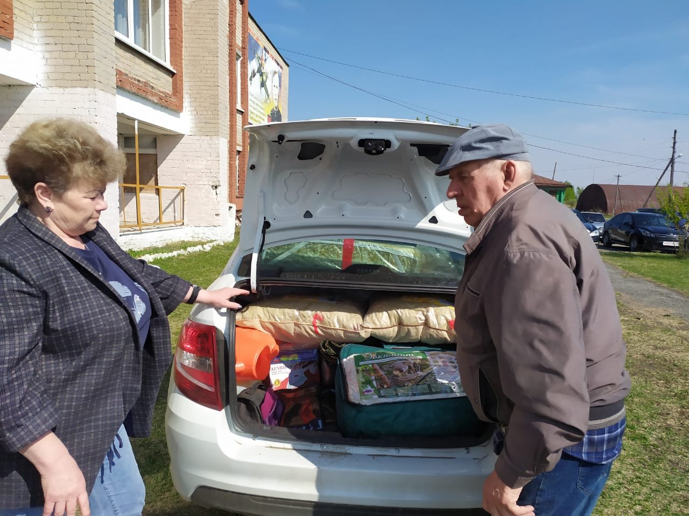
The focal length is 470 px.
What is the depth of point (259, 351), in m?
2.469
